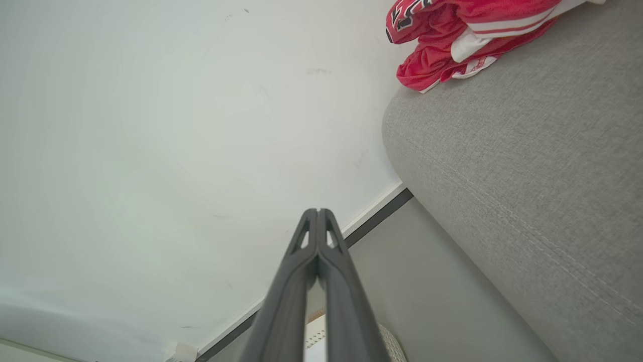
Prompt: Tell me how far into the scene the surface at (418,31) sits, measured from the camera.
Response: Looks like 11.2 inches.

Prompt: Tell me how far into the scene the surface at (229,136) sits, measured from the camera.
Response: Looks like 21.6 inches.

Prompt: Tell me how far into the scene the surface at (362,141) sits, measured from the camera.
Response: Looks like 23.7 inches.

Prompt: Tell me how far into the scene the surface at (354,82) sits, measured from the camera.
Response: Looks like 20.8 inches.

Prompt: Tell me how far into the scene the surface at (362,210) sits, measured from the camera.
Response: Looks like 28.1 inches.

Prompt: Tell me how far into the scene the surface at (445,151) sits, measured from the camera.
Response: Looks like 10.4 inches.

